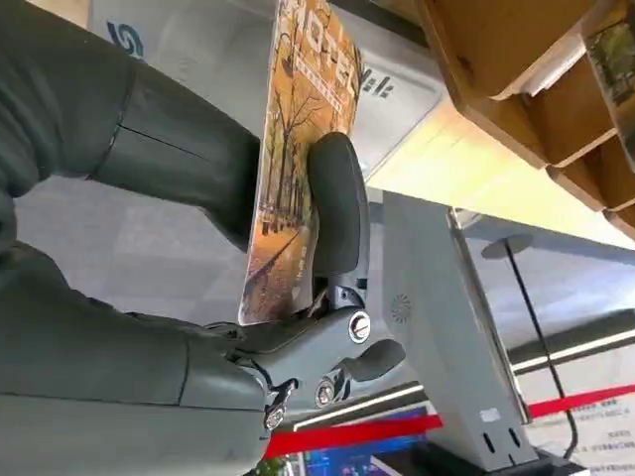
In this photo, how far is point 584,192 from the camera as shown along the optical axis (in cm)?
12.9

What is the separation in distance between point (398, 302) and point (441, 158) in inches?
44.69

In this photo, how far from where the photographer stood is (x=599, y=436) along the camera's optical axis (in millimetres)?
3987

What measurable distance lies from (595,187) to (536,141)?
0.028m

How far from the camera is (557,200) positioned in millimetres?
323

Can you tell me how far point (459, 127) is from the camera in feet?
0.757

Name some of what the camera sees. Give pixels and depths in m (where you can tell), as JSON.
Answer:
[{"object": "thin autumn-printed card", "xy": [296, 149]}, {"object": "white flat sensor", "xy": [371, 74], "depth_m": 0.152}]

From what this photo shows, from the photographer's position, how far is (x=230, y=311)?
7.901 ft

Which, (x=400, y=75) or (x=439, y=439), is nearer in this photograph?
(x=400, y=75)

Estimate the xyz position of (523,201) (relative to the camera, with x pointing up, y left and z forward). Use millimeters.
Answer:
(27, -151, 314)

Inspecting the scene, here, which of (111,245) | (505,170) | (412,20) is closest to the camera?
(412,20)

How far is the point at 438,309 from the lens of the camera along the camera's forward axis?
1.256m

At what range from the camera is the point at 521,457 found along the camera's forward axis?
1090 mm

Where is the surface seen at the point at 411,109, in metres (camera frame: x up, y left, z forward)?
(0.051, -0.037, 0.170)

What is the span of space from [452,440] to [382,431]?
0.598ft

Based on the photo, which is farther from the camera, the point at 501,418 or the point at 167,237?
the point at 167,237

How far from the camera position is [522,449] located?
1106mm

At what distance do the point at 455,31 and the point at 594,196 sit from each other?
6.6cm
